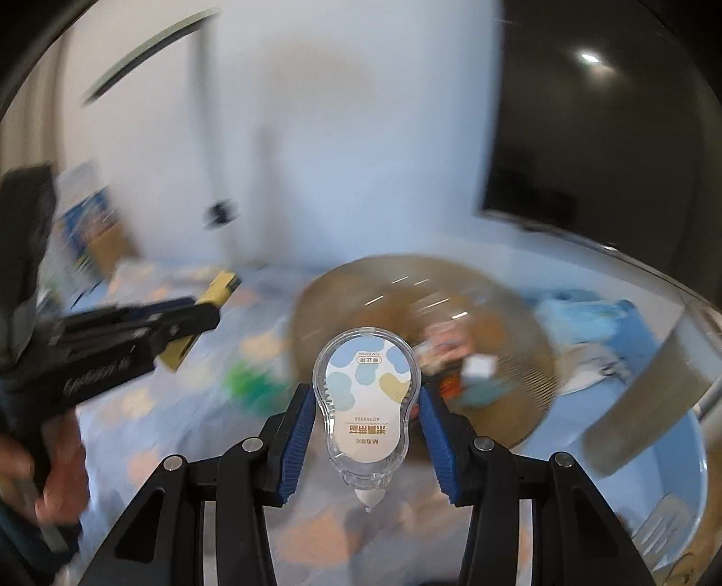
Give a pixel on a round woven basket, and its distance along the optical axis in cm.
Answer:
[325,289], 30.8 cm

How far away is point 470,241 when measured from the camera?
1.264ft

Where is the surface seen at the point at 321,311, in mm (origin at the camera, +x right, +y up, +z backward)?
(-45, 7, -303)

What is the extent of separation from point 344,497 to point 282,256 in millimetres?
385

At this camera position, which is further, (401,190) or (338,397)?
(401,190)

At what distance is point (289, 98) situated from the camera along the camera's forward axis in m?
0.284

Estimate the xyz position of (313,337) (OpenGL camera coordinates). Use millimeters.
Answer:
(-50, -20, -280)

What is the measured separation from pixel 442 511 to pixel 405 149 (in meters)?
0.408

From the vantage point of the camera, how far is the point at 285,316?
36.4 centimetres

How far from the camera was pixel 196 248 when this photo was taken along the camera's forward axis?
469 mm

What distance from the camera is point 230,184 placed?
0.380 metres

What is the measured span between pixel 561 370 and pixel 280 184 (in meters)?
0.468

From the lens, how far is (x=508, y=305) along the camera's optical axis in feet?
1.014

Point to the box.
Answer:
(217, 289)

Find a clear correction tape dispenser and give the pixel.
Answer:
(367, 406)

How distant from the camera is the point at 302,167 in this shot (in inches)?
13.94

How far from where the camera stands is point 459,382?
0.272 metres

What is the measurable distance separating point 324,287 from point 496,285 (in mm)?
212

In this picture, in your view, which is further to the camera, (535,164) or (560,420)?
(560,420)

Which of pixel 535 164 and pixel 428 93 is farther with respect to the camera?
pixel 428 93

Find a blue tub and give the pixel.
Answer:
(691, 451)
